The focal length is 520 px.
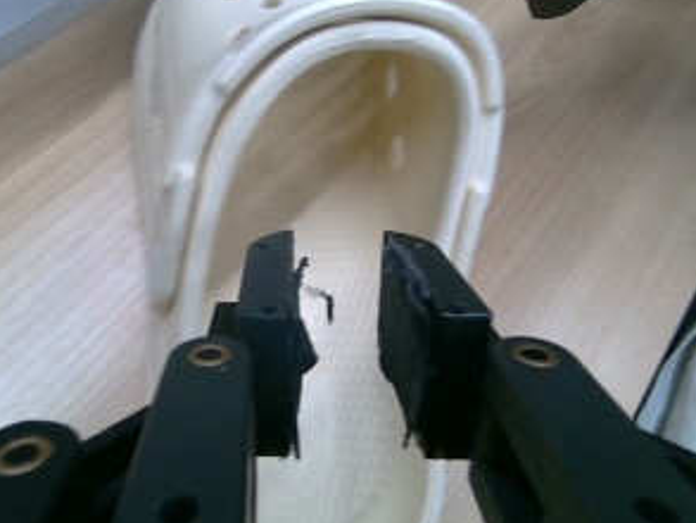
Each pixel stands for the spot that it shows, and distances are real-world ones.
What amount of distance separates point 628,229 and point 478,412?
0.730 ft

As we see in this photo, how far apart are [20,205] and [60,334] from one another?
0.052 meters

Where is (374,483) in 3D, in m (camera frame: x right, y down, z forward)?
(0.009, 0.081, 0.189)

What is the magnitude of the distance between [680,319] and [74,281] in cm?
27.0

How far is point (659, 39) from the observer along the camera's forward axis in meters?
0.327

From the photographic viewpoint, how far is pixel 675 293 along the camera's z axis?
265 mm

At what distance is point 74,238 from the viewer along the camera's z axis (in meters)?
0.182

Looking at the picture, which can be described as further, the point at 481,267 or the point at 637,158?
the point at 637,158

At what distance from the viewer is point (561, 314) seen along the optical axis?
23.9cm

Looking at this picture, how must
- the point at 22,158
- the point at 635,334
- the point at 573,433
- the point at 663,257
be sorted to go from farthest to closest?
the point at 663,257, the point at 635,334, the point at 22,158, the point at 573,433

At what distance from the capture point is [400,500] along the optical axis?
0.185 m

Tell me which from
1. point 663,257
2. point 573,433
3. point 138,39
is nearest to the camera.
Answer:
point 573,433

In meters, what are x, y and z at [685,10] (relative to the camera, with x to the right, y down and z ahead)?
(0.205, -0.154, 0.344)

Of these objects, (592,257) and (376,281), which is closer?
(376,281)

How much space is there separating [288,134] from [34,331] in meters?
0.129

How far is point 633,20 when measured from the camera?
32.6cm

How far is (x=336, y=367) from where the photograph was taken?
0.198 meters

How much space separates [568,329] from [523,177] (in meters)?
0.074

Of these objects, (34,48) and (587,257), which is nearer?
(34,48)

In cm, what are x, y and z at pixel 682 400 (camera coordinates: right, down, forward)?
(14.6, 6.1, 24.4)

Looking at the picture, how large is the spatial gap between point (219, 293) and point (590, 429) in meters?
0.150

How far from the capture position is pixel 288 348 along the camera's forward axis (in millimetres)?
80

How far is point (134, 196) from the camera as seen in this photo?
0.638 ft
